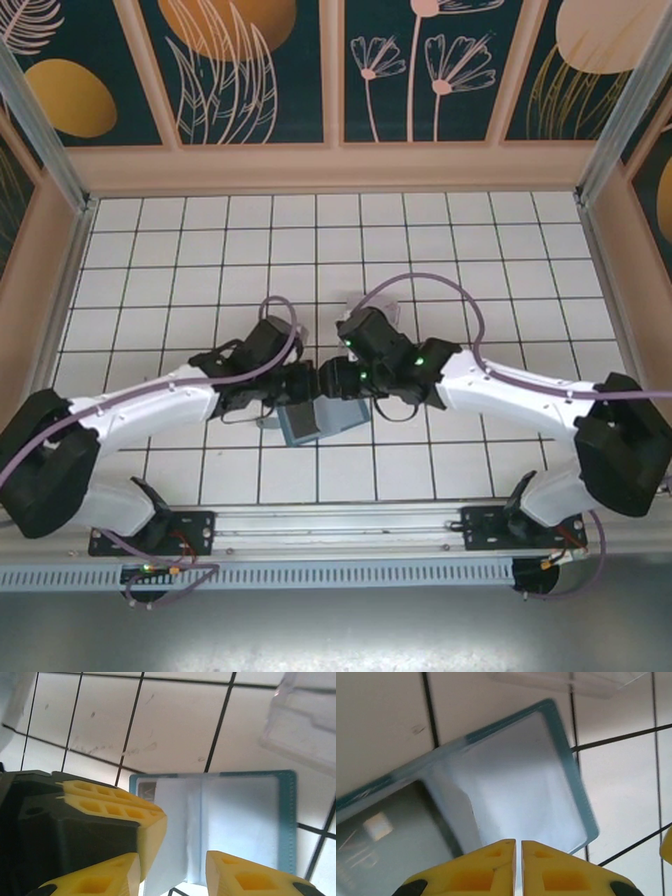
In the approach direction, what's the distance between the fingertips and the dark credit card at <374, 841>? 1.1 inches.
Does the dark credit card at <374, 841> lie on the left-hand or right-hand side of the gripper? Left.
